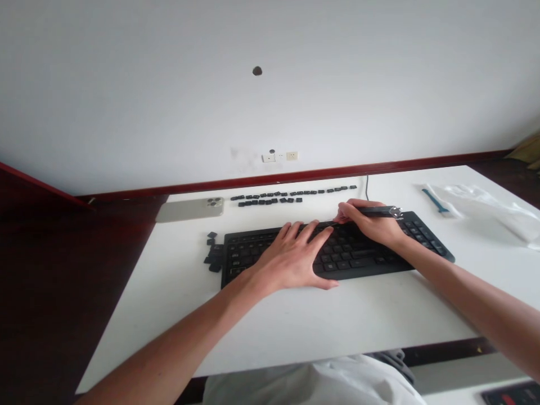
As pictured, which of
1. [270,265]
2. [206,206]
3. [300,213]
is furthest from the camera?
[206,206]

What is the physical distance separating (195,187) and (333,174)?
3.790 feet

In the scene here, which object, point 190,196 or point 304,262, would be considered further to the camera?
point 190,196

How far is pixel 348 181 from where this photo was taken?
0.48 metres

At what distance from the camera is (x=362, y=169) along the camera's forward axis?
1332 mm

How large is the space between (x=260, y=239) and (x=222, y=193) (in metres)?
0.22

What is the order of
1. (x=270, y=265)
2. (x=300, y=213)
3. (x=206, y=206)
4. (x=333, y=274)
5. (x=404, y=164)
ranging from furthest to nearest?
(x=404, y=164), (x=206, y=206), (x=300, y=213), (x=333, y=274), (x=270, y=265)

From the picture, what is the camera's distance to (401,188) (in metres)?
0.44

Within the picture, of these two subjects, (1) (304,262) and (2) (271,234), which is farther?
(2) (271,234)

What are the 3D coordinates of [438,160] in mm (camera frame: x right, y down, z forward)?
(1612, -525, 1509)

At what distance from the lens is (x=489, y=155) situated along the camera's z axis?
146.3 cm

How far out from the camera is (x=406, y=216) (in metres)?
0.35

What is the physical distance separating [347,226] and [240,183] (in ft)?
3.71

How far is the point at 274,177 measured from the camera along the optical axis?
4.185 ft

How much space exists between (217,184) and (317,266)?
1.29 m

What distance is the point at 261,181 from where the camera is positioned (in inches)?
51.77

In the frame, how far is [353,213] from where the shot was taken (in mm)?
293

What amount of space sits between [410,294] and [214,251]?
37.1cm

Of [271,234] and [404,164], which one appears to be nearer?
[271,234]

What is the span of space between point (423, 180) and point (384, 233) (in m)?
0.33

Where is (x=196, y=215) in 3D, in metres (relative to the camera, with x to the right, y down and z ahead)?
(-0.183, 0.042, 0.459)

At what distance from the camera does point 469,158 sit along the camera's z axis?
148.9 centimetres

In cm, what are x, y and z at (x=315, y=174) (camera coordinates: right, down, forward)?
(33.5, -27.0, 124.1)
